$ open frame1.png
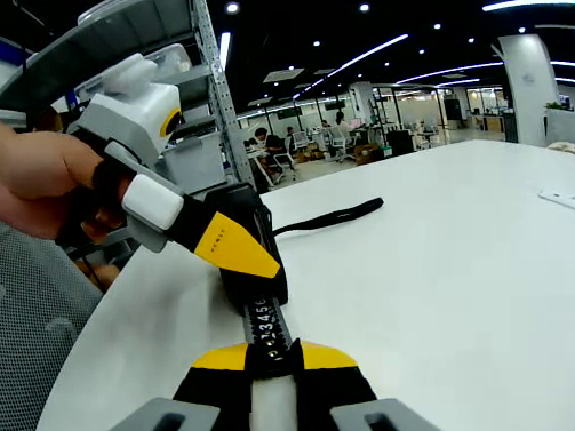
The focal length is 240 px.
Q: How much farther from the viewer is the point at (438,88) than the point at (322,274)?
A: 4664mm
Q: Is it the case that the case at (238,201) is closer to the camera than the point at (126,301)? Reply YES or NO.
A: YES
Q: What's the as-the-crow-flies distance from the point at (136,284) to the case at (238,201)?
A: 200mm
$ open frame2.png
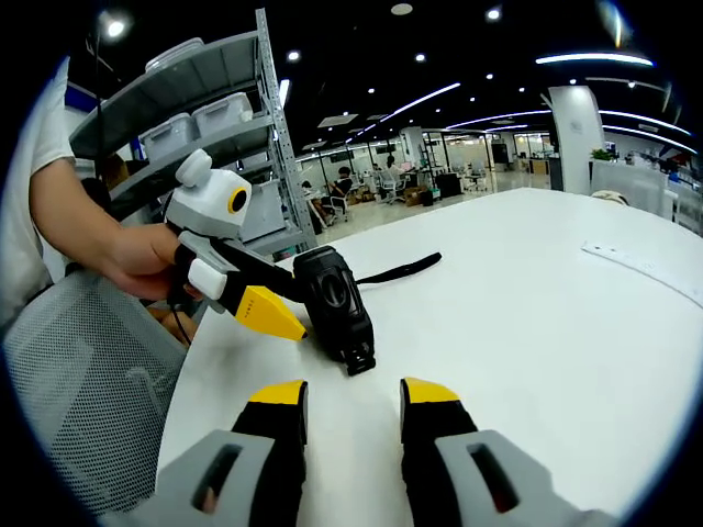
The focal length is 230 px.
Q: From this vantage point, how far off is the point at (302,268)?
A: 189mm
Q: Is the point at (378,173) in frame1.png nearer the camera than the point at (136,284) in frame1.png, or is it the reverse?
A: the point at (136,284) in frame1.png
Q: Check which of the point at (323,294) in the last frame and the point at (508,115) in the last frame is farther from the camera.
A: the point at (508,115) in the last frame
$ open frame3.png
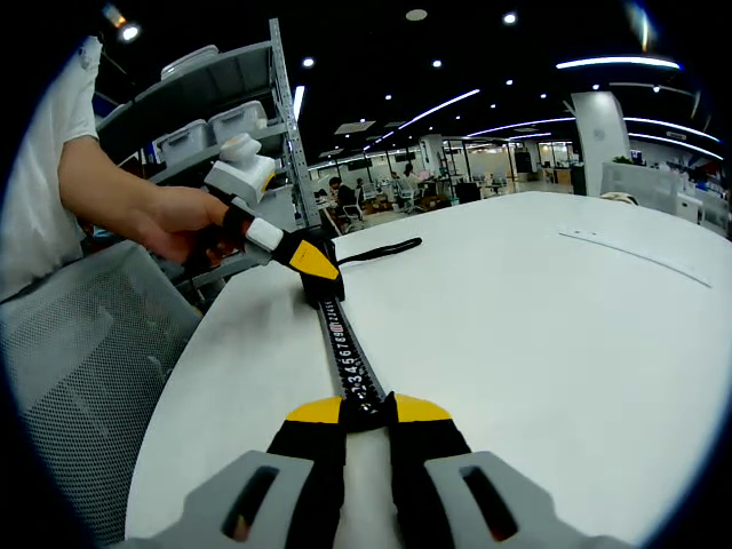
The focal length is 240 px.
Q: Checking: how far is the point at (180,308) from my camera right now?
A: 300mm
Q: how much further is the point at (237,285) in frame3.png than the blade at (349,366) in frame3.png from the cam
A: 311mm
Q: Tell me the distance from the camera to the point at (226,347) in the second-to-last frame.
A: 244mm
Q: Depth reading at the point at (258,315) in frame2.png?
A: 143mm
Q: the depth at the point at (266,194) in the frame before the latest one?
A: 1046mm
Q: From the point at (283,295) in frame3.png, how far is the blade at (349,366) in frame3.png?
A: 219mm
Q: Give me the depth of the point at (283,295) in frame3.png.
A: 330mm
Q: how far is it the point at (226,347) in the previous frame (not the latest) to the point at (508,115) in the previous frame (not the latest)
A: 7325mm
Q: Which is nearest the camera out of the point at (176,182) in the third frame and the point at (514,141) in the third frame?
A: the point at (176,182) in the third frame
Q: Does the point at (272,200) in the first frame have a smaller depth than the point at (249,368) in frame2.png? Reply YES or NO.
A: NO
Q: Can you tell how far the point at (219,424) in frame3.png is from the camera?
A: 124mm
